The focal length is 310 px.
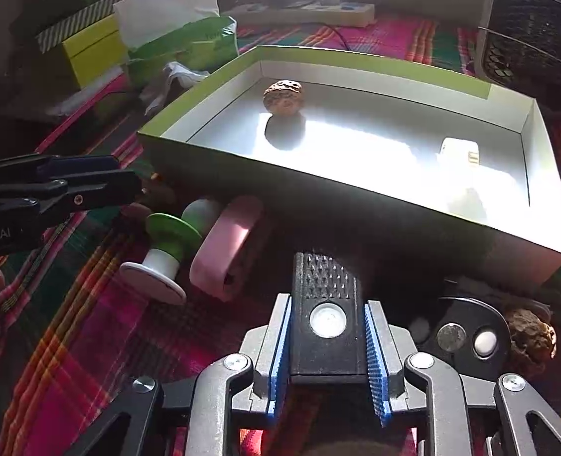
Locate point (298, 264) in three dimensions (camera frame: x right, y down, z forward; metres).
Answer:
(0.007, 0.014, 0.119)

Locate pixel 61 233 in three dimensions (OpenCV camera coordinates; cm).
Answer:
(-16.7, 0.5, 18.9)

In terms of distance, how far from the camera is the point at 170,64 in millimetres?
271

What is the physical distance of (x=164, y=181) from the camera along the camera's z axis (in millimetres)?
198

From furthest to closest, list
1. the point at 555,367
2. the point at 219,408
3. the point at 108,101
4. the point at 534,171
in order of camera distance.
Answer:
the point at 108,101
the point at 534,171
the point at 555,367
the point at 219,408

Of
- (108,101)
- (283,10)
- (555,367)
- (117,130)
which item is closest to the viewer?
(555,367)

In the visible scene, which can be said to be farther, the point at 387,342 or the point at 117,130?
the point at 117,130

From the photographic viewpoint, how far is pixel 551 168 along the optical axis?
0.369ft

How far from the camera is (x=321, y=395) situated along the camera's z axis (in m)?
0.106

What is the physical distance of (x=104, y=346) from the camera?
0.131m

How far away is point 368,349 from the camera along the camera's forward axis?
0.093 m

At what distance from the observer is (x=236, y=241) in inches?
5.13

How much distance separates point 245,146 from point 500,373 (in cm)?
19.2

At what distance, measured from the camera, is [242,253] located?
133mm

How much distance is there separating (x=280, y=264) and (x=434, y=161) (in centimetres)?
11.4

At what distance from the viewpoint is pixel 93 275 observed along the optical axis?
0.160 metres

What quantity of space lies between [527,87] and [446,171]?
0.503ft

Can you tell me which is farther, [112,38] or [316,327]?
[112,38]

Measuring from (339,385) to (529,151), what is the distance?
0.629ft

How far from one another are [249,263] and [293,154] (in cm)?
8.2

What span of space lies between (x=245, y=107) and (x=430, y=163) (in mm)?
151

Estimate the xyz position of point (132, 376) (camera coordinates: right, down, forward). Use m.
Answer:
(-0.072, 0.068, 0.120)

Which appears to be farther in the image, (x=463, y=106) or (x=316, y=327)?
(x=463, y=106)
